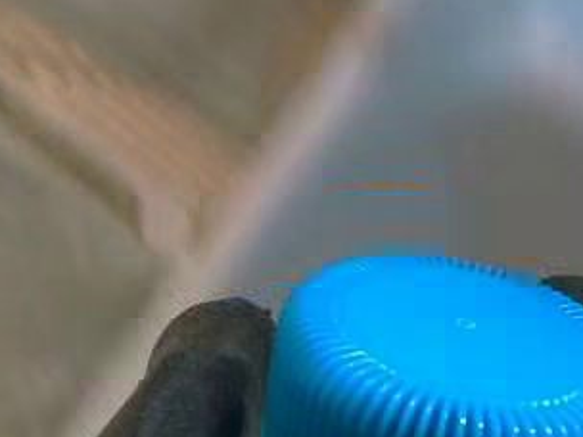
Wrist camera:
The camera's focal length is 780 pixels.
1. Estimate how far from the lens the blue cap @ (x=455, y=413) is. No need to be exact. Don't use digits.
two inches
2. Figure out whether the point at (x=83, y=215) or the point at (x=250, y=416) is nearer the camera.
the point at (x=250, y=416)
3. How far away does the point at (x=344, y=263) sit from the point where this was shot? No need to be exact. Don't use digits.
three inches
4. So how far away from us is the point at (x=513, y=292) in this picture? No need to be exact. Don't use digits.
three inches
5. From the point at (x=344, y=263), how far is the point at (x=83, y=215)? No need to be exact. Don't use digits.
thirteen inches
